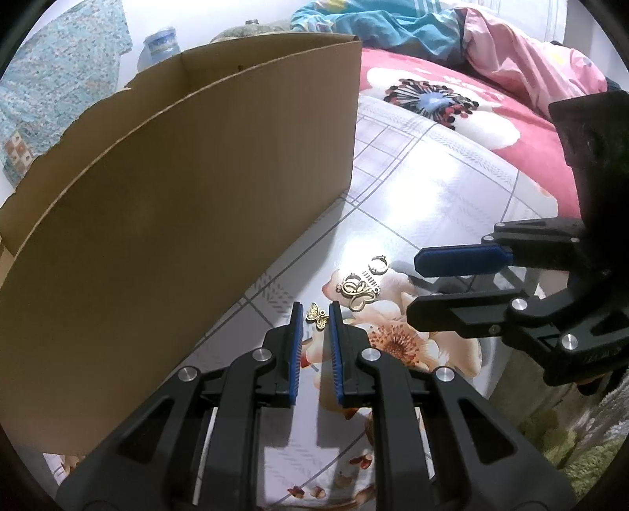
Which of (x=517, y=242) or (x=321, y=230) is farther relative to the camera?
(x=321, y=230)

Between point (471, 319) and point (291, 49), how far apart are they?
0.175 metres

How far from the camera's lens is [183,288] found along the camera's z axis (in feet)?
0.295

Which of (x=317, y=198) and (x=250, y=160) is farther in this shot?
(x=317, y=198)

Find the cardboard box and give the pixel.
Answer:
(177, 196)

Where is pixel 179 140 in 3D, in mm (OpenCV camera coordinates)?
(-38, -31, 55)

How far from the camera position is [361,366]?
7.5cm

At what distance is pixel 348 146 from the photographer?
0.472 ft

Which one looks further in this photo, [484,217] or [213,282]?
[484,217]

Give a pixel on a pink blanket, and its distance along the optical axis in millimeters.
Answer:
[451,117], 220 millimeters

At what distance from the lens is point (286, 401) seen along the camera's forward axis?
0.065 m

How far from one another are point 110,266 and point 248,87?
7.1cm

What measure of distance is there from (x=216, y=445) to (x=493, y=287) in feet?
0.562

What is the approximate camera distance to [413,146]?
190 millimetres

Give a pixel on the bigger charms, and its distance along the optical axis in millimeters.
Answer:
(357, 291), 137 millimeters

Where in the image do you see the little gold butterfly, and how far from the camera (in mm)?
(317,315), 131 mm

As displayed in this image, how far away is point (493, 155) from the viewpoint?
0.583ft

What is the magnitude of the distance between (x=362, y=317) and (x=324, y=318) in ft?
0.069

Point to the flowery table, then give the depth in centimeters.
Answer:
[440,196], 16.7 centimeters

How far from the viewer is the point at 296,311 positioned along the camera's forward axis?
110mm

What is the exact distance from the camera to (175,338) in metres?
0.101

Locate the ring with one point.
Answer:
[379,264]

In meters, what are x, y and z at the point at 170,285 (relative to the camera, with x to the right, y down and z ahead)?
(-0.058, 0.014, 0.082)
